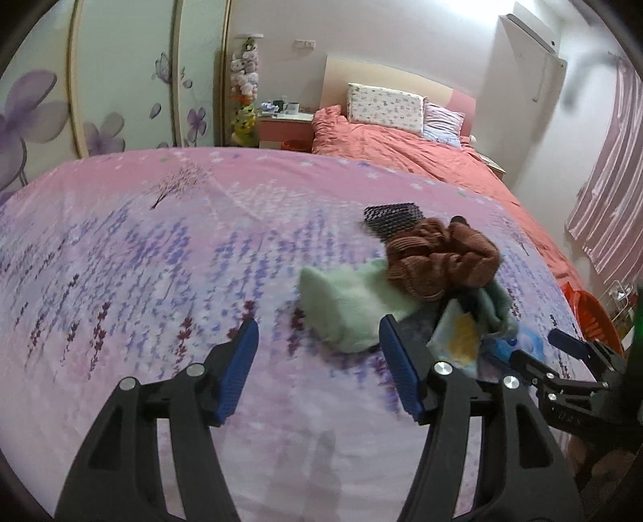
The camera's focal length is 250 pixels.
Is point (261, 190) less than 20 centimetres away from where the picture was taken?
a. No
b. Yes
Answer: a
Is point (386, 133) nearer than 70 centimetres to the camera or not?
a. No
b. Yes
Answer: a
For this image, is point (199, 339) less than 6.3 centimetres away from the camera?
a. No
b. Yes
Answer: a
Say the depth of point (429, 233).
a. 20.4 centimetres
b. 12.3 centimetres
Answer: a
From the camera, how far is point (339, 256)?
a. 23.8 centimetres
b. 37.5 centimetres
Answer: a
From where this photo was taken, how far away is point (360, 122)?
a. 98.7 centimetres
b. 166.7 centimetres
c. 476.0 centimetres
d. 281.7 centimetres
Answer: b
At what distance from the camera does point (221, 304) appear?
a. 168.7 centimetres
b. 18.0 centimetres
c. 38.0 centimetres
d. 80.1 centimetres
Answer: b
